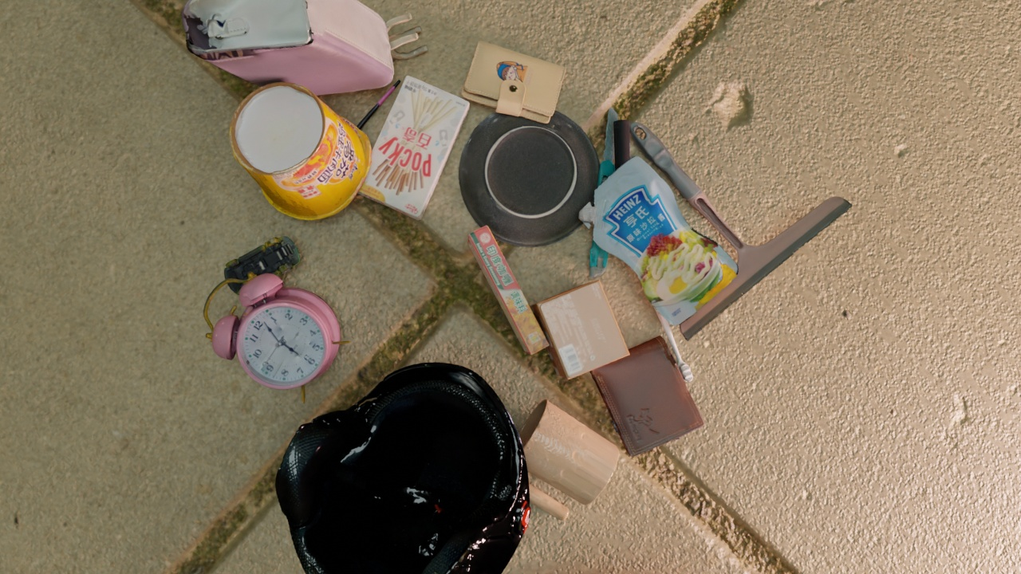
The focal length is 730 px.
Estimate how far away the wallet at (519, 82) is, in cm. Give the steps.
Edge pixels: (468, 70), (558, 98)
True size ≈ 11.6 cm
Size in pixels = sqrt((558 - 468)^2 + (98 - 70)^2) = 94 px
Distance from the camera = focal length * true size / size in pixels = 730 * 11.6 / 94 = 90.1 cm
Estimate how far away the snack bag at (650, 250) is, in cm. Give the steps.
Edge pixels: (603, 181), (707, 301)
True size ≈ 19.0 cm
Size in pixels = sqrt((707 - 603)^2 + (301 - 181)^2) = 159 px
Distance from the camera = focal length * true size / size in pixels = 730 * 19.0 / 159 = 87.2 cm
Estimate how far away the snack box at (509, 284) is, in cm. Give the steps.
Edge pixels: (475, 229), (539, 352)
True size ≈ 16.3 cm
Size in pixels = sqrt((539 - 475)^2 + (352 - 229)^2) = 139 px
Distance from the camera = focal length * true size / size in pixels = 730 * 16.3 / 139 = 85.6 cm
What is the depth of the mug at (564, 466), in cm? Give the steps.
Edge pixels: (522, 425), (609, 482)
True size ≈ 12.2 cm
Size in pixels = sqrt((609 - 522)^2 + (482 - 425)^2) = 104 px
Distance from the camera = focal length * true size / size in pixels = 730 * 12.2 / 104 = 85.6 cm
